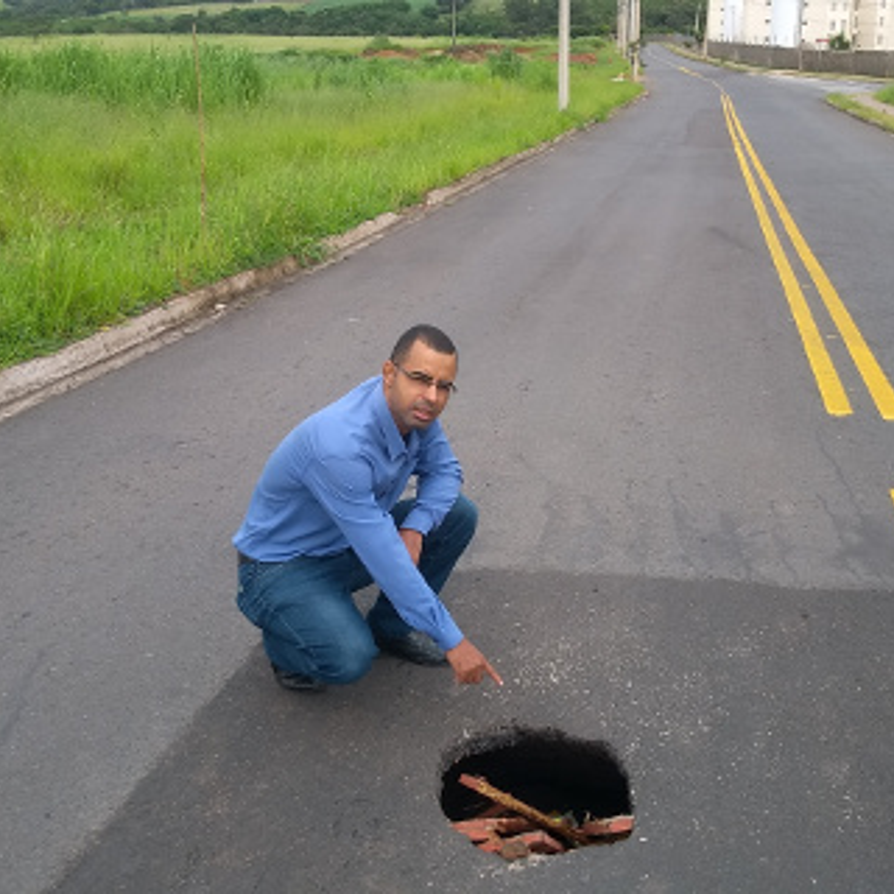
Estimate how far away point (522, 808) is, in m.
2.814
